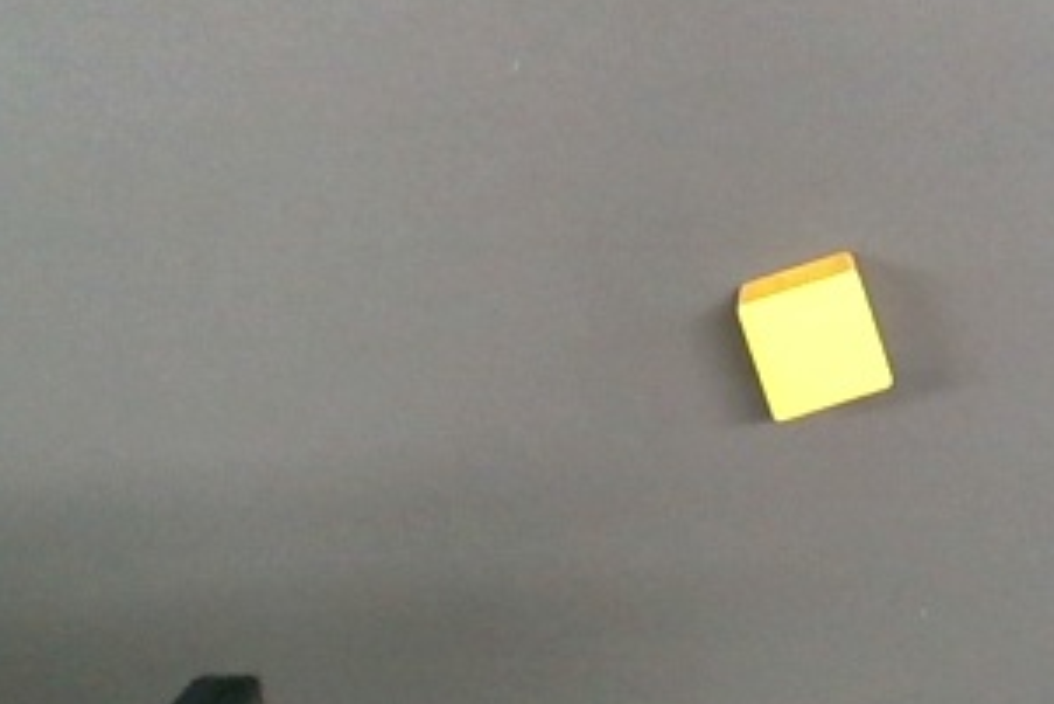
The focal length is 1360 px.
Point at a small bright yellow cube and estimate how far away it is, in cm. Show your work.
Pixel: (807, 316)
Edges: (792, 271), (836, 404)
Apparent span = √((836 - 792)² + (404 - 271)²) = 140 px
Actual span ≈ 5.6 cm
Depth = focal length · actual span / apparent span = 1360 · 5.6 / 140 = 54.4 cm
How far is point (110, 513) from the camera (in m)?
0.609
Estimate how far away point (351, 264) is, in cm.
59.2
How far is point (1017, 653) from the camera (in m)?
0.609
